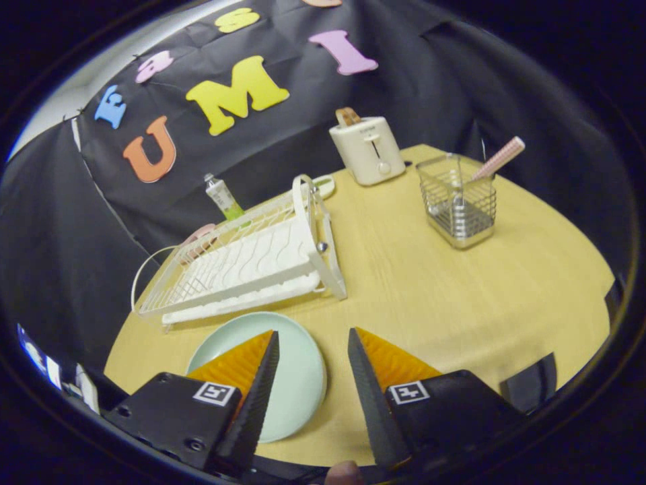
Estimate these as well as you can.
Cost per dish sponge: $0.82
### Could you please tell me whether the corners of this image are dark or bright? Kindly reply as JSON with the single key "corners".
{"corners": "dark"}

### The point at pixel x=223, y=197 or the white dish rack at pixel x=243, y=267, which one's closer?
white dish rack

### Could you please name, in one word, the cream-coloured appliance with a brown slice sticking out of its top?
Toaster

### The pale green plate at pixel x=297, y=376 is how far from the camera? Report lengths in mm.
177

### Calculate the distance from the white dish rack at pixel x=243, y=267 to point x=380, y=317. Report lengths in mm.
299

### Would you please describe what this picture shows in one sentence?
A two-jawed gripper is held over a light wooden table with a pale green plate, a white dish rack, a cream toaster and a metal wire basket, in front of a black cloth decorated with colourful letters.

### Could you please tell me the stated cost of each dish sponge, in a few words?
$0.82 per sponge

